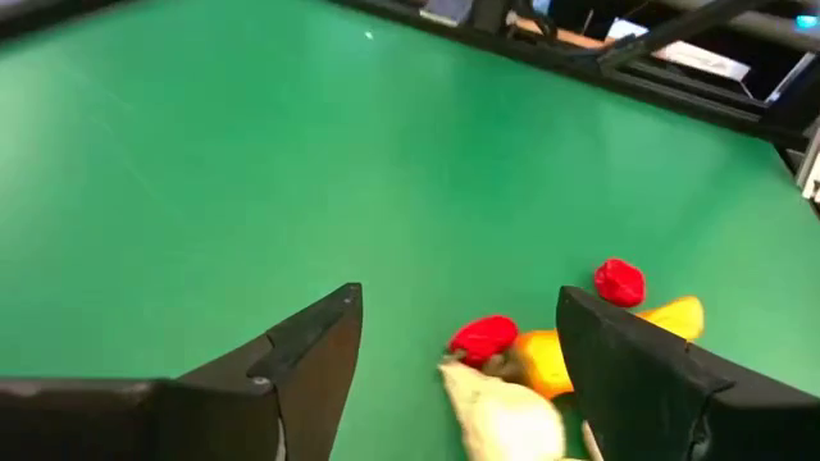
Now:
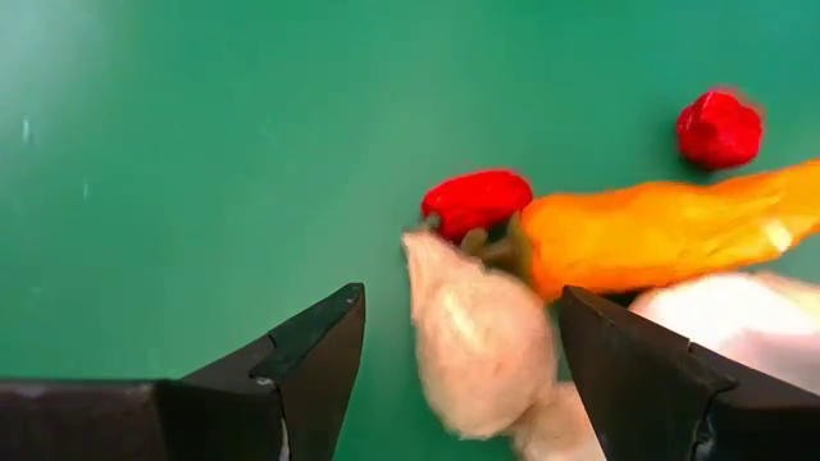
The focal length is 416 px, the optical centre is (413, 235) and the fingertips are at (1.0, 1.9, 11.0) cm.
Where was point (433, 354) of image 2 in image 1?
[480, 442]
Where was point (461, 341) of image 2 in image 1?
[500, 429]
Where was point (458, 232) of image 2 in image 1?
[479, 359]
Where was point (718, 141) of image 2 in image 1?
[620, 290]
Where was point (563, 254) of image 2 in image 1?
[550, 367]
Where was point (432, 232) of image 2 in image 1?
[459, 362]
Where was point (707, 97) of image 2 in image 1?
[609, 263]
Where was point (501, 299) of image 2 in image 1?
[521, 398]
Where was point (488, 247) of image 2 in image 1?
[503, 367]
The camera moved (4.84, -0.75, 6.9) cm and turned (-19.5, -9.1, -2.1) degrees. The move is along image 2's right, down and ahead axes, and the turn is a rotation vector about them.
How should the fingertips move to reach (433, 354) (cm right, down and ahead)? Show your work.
Same point in image 1: (480, 442)
Lens distortion: small
Corrected for the turn = (480, 442) rotated by (19.5, 9.1, 2.1) degrees = (535, 293)
Parallax in x = 535 − 433 = 102 px
Pixels from centre = 535 − 413 = 122 px
Depth = (focal length × move right − pixels from centre × move ahead) / parallax = (416 × 4.84 − 122 × 6.9) / 102 = (2013.44 − 841.8) / 102 = 1171.64 / 102 = 11.5 cm
Right of the camera = (x − centre x) × depth / focal length = (433 − 413) × 11.5 / 416 = 0.6 cm
Down from the camera = (y − centre y) × depth / focal length = (354 − 235) × 11.5 / 416 = 3.3 cm
Offset = (right, down, depth) − fingertips = (0.6, 3.3, 11.5) − (1.0, 1.9, 11.0) = (-0.4, 1.4, 0.5) cm
Between the fingers? maybe
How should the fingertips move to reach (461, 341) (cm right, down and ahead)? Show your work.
Same point in image 1: (500, 429)
Lens distortion: small
Corrected for the turn = (500, 429) rotated by (19.5, 9.1, 2.1) degrees = (556, 283)
Parallax in x = 556 − 461 = 95 px
Pixels from centre = 556 − 413 = 143 px
Depth = (focal length × move right − pixels from centre × move ahead) / parallax = (416 × 4.84 − 143 × 6.9) / 95 = (2013.44 − 986.7) / 95 = 1026.74 / 95 = 10.8 cm
Right of the camera = (x − centre x) × depth / focal length = (461 − 413) × 10.8 / 416 = 1.2 cm
Down from the camera = (y − centre y) × depth / focal length = (341 − 235) × 10.8 / 416 = 2.8 cm
Offset = (right, down, depth) − fingertips = (1.2, 2.8, 10.8) − (1.0, 1.9, 11.0) = (0.2, 0.9, -0.2) cm
Between the fingers? yes
